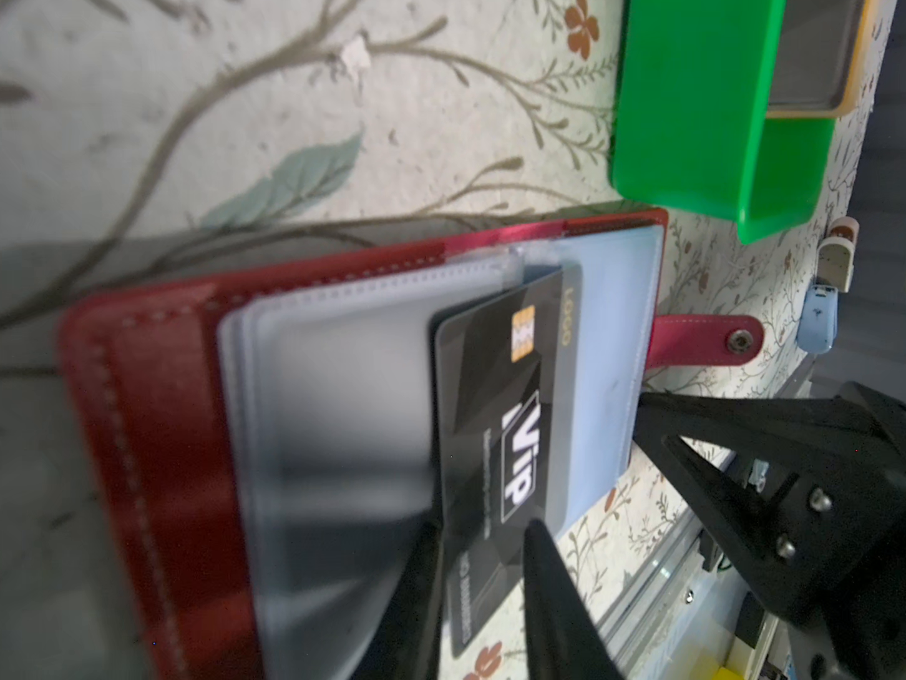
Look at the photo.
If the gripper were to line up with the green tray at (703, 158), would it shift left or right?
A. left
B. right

B. right

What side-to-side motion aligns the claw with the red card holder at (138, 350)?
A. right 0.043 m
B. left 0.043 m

B. left 0.043 m

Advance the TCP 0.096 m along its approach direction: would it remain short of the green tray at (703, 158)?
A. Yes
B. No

B. No

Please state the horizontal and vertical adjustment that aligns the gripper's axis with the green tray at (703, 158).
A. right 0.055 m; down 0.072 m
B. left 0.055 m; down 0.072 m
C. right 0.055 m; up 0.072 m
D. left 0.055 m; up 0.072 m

C. right 0.055 m; up 0.072 m

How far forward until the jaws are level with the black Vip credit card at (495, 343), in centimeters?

1.6 cm

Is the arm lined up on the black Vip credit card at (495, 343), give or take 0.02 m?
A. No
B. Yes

A. No

